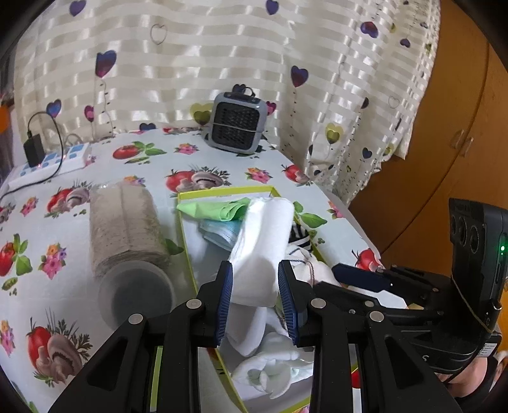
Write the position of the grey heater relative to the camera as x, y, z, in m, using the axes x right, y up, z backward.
(-0.038, 0.185, -0.382)

